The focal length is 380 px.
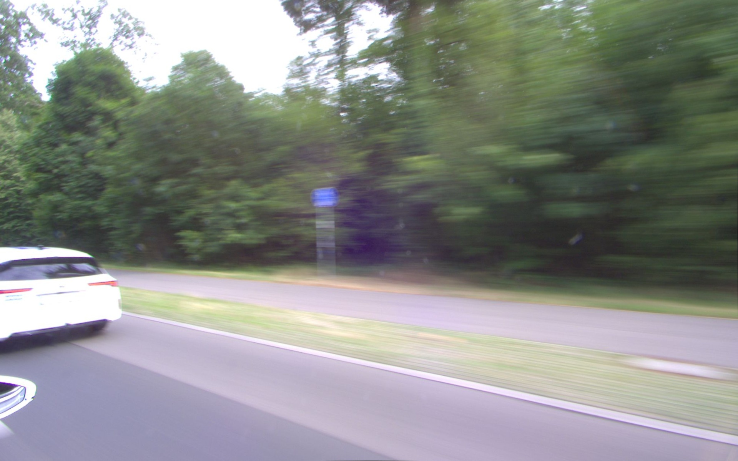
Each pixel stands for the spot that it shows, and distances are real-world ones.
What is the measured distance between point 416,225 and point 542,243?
3984 millimetres

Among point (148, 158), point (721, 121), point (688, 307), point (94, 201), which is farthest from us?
point (94, 201)

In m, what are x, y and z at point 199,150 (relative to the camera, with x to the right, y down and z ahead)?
(-8.41, -4.14, 18.62)

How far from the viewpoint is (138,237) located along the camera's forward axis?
20902 millimetres

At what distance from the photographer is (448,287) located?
11.0 m

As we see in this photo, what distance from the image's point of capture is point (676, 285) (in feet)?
28.9

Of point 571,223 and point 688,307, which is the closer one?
point 688,307

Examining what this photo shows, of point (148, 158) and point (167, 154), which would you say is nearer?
point (167, 154)

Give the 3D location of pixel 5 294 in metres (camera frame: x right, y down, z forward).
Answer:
(-4.49, 0.67, 4.66)

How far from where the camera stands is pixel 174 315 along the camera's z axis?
7923 mm

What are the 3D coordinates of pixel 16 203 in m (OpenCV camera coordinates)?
(-29.76, -2.73, 31.85)

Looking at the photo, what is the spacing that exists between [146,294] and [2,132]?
1327 inches

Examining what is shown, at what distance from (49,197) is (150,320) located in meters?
22.0

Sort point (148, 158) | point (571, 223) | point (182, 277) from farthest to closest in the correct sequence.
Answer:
1. point (148, 158)
2. point (182, 277)
3. point (571, 223)

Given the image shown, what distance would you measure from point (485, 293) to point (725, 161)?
5356 mm

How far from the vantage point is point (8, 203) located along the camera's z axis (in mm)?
32249

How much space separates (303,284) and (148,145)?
34.6 ft

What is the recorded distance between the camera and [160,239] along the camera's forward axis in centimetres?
2142

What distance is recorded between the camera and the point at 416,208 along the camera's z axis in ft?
41.7

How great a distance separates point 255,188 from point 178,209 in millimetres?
5112

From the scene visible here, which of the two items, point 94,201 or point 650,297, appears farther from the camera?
point 94,201

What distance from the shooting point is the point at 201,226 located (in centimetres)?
1843

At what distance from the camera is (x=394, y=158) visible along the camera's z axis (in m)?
16.5
